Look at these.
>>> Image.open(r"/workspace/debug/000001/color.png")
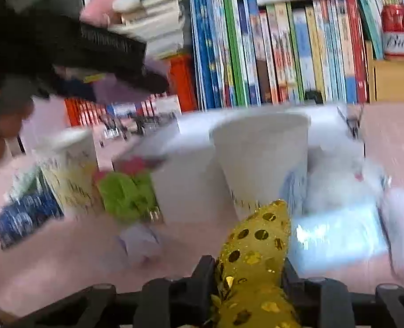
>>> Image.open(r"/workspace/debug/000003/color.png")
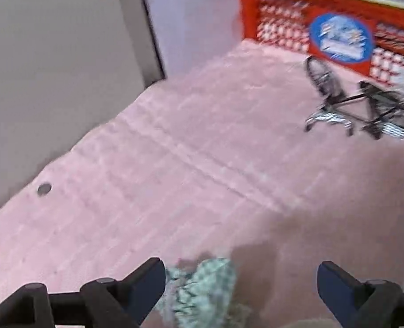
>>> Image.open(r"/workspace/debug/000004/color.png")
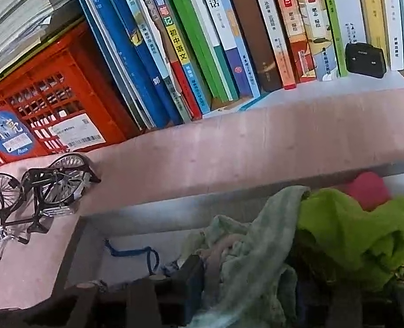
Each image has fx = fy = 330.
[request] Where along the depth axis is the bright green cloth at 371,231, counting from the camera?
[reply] approximately 109 mm
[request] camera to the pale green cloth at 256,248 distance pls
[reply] approximately 119 mm
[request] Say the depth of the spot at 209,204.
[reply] approximately 219 mm
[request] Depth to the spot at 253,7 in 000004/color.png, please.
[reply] approximately 275 mm
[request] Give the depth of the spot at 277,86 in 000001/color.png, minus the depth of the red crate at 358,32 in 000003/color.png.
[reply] 290 mm
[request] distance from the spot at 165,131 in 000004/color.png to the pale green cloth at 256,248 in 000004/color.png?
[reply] approximately 233 mm
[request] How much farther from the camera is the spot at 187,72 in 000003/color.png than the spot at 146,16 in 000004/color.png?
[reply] 239 mm
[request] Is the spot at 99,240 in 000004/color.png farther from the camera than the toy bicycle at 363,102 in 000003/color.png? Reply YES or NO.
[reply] NO
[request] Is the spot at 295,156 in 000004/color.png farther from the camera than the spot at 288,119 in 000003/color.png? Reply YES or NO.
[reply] NO
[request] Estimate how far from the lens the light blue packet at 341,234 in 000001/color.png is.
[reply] approximately 201 mm
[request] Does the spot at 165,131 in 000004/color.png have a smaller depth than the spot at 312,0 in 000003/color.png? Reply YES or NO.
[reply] YES
